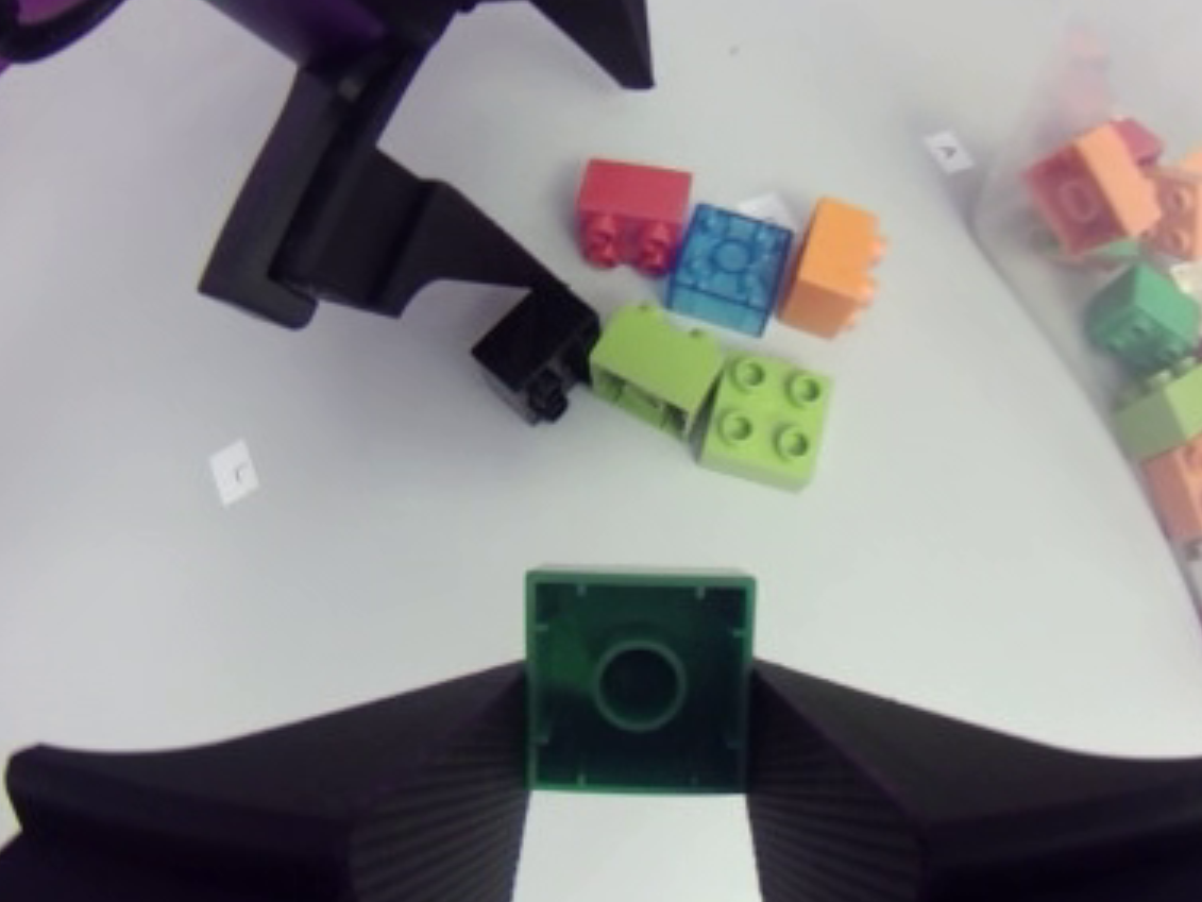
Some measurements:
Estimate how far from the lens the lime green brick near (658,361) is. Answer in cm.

About 18.9 centimetres.

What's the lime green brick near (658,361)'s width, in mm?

About 33 millimetres.

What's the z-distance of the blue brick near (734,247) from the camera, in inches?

About 8.3 inches.

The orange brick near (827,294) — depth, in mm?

About 198 millimetres.

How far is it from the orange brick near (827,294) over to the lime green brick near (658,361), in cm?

About 5.4 centimetres.

